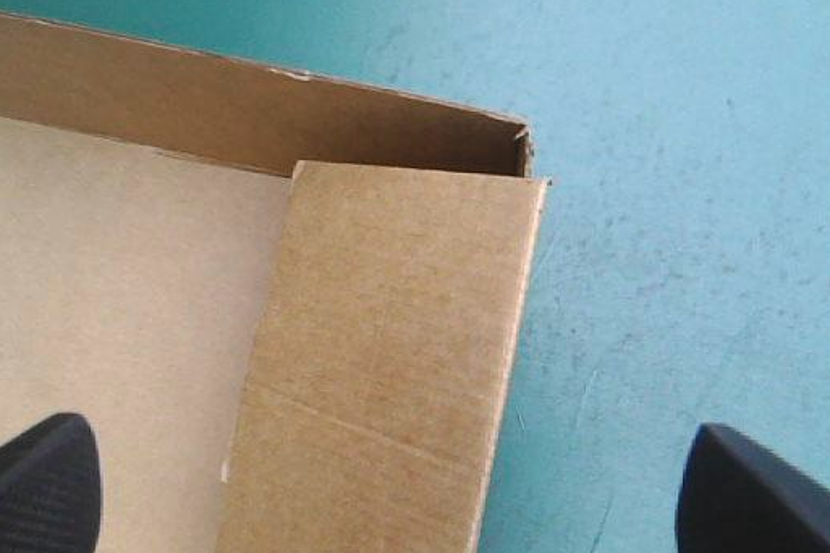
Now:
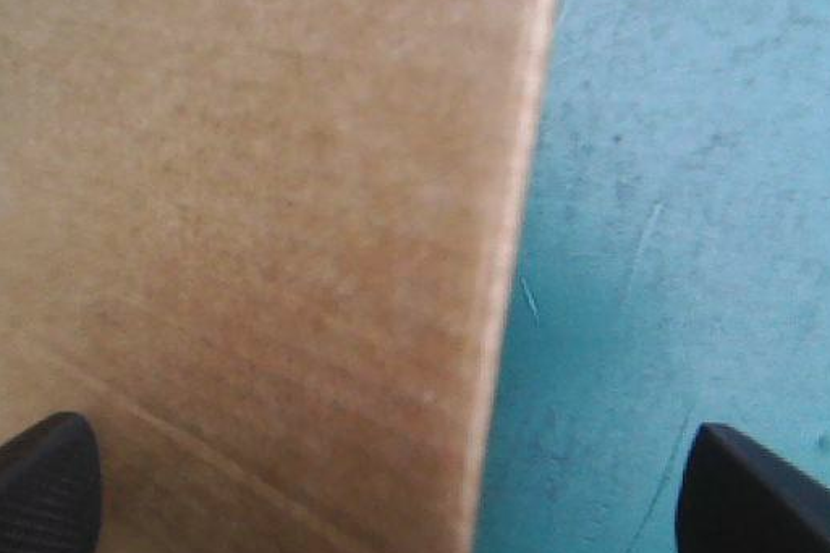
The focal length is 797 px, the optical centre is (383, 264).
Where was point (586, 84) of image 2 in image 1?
[556, 299]
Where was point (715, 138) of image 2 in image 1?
[628, 335]
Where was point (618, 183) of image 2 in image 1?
[573, 356]
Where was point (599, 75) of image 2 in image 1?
[564, 294]
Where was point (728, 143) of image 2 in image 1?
[635, 338]
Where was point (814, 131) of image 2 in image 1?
[683, 336]
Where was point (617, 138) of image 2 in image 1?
[573, 330]
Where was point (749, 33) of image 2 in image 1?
[646, 280]
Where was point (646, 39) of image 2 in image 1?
[590, 277]
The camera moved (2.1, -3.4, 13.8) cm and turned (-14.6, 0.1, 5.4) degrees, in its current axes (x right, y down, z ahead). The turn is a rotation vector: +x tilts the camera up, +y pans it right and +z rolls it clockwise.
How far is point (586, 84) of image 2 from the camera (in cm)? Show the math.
In image 1: (556, 299)
Lens distortion: small
With the camera's turn undone = (556, 299) rotated by (14.6, -0.1, -5.4) degrees = (552, 77)
Shift in x = 552 - 586 = -34 px
Pixels from centre = 552 - 383 = 169 px
Depth = (focal length · move right - pixels from centre · move ahead) / shift = (797 · 2.1 - 169 · 13.8) / (-34) = (1673.7 - 2332.2) / (-34) = -658.5 / (-34) = 19.4 cm
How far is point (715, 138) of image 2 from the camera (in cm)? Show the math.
In image 1: (628, 335)
Lens distortion: small
With the camera's turn undone = (628, 335) rotated by (14.6, -0.1, -5.4) degrees = (626, 107)
Shift in x = 626 - 715 = -89 px
Pixels from centre = 626 - 383 = 243 px
Depth = (focal length · move right - pixels from centre · move ahead) / shift = (797 · 2.1 - 243 · 13.8) / (-89) = (1673.7 - 3353.4) / (-89) = -1679.7 / (-89) = 18.9 cm
